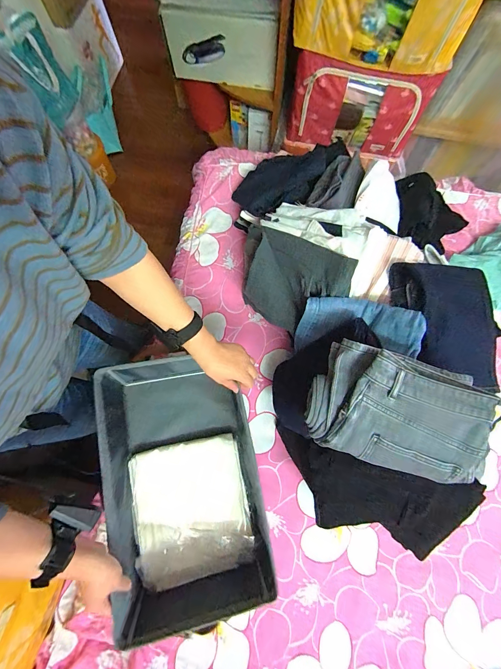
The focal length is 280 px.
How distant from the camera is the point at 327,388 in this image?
48.0 cm

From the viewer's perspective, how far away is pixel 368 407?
1.437 feet

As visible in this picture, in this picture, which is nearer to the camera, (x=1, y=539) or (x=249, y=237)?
(x=1, y=539)

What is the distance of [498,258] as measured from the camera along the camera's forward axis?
779mm

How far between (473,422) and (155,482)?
0.636 metres

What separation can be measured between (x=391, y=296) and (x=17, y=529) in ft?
2.543

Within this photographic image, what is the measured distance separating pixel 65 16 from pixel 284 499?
7.763ft

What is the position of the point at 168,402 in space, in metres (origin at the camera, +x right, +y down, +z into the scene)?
(-0.215, 0.181, 0.743)

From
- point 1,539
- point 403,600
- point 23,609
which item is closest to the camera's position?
point 1,539

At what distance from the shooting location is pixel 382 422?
43.6 centimetres

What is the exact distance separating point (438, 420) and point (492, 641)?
0.626 m

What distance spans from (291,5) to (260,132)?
53.5 cm

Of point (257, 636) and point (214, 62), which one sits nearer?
point (257, 636)

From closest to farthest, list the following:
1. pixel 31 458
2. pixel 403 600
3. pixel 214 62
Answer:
pixel 403 600 < pixel 31 458 < pixel 214 62

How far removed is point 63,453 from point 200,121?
1641 mm

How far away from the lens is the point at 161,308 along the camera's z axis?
0.438m

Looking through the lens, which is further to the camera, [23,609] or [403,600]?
[403,600]

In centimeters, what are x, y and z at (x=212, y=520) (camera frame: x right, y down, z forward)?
(-8.5, 42.5, 63.0)

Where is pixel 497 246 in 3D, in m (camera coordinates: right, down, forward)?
(0.696, -0.242, 0.798)

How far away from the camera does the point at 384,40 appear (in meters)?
0.882

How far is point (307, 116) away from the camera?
3.728 ft

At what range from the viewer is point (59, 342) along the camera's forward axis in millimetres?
331

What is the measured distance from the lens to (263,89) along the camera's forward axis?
117.8 centimetres
